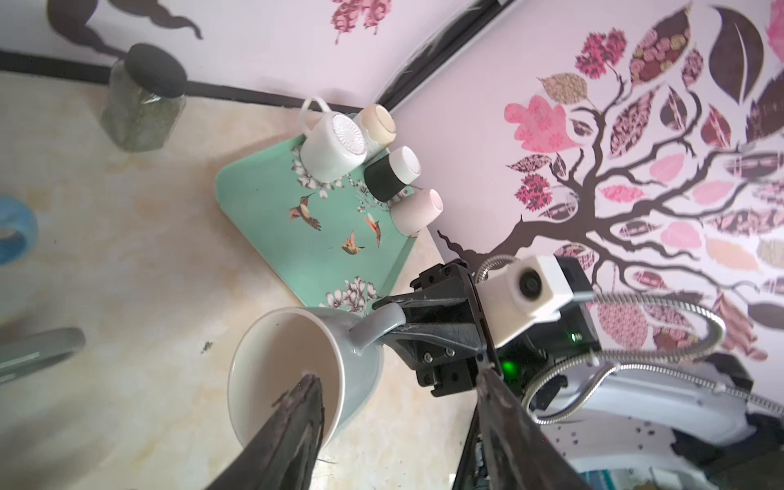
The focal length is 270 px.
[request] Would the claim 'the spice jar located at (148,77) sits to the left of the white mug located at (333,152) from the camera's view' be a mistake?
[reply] no
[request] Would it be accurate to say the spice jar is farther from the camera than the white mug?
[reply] no
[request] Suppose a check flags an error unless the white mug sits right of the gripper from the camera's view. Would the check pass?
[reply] no
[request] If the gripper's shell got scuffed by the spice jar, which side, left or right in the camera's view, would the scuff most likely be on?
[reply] left
